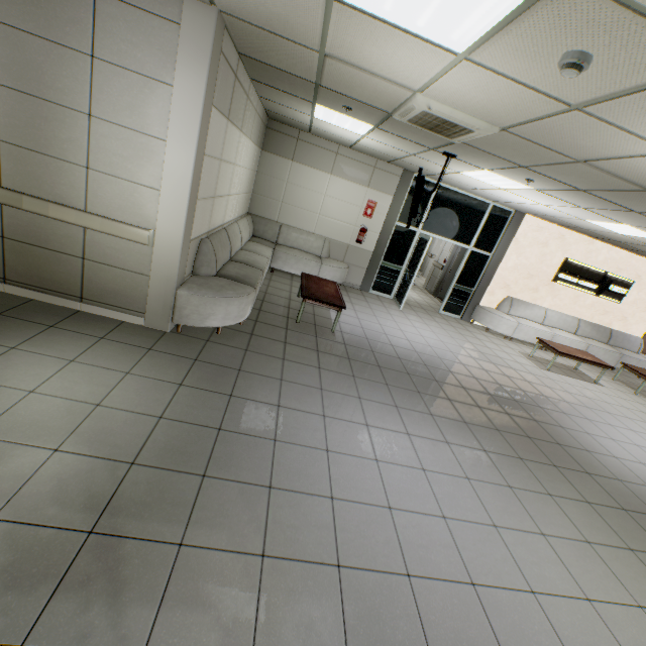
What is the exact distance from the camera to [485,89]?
2.69 meters

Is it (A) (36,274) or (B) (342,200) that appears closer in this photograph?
(A) (36,274)

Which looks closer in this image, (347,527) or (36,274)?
(347,527)

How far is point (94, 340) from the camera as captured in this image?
343 cm

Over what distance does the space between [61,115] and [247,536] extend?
411cm

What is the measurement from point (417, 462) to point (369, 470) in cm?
61

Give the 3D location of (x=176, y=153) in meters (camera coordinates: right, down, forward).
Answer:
(-1.50, -1.73, 3.30)

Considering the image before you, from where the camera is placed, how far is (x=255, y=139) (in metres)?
6.66

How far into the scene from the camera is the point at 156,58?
301 centimetres

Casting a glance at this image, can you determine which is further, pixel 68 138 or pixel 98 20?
pixel 68 138

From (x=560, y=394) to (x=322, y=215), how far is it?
6.68 metres

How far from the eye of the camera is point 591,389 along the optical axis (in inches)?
294

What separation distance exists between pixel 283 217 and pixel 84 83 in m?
5.51

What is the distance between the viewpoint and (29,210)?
339 cm

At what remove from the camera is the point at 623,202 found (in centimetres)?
457

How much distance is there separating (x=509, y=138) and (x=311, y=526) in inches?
170

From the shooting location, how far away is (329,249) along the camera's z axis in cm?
862

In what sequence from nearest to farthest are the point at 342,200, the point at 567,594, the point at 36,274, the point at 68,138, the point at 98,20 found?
1. the point at 567,594
2. the point at 98,20
3. the point at 68,138
4. the point at 36,274
5. the point at 342,200

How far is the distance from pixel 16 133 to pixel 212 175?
6.17 feet

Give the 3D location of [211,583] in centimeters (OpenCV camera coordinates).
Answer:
(-62, 145, 180)

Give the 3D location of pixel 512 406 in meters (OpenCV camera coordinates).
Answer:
(3.06, 1.35, 5.22)

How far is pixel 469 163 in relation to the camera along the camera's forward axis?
17.4 ft

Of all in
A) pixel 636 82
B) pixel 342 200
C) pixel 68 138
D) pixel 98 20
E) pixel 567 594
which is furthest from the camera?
pixel 342 200
